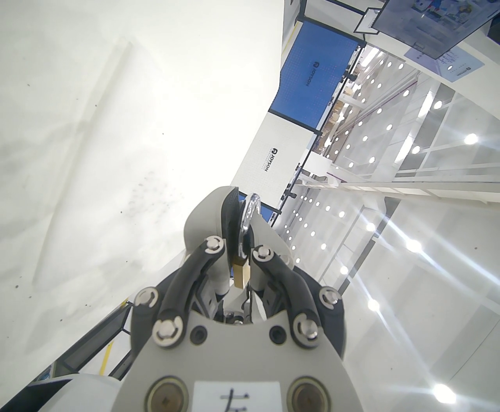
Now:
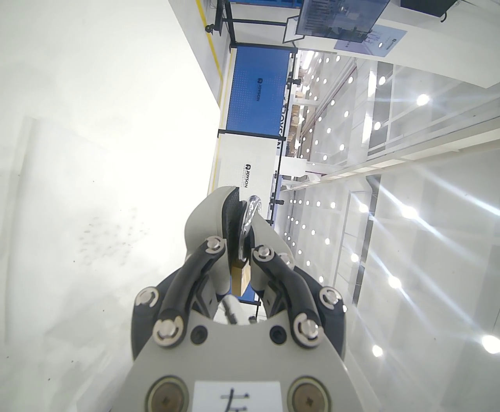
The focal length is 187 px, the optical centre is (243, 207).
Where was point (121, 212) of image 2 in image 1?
[172, 171]
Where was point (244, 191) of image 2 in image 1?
[262, 175]
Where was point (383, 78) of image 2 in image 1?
[439, 102]
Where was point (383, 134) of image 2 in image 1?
[418, 161]
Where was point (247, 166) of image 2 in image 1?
[274, 150]
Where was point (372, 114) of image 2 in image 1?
[415, 136]
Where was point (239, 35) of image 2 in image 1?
[310, 10]
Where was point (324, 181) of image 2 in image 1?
[341, 188]
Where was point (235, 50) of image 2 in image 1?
[300, 24]
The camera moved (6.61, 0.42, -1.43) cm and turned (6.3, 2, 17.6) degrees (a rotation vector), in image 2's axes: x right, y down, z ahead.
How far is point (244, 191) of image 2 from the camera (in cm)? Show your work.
In image 1: (262, 175)
Lens distortion: small
Without the rotation = (262, 175) rotated by (-6.3, -2, -17.6) degrees = (248, 192)
Disparity in x = 248 - 244 = 4 px, too small to triangulate
Estimated depth ≈ 368.2 cm
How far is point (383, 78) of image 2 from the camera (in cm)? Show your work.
In image 1: (439, 102)
Lens distortion: too large to triangulate
Estimated depth ≈ 452.2 cm
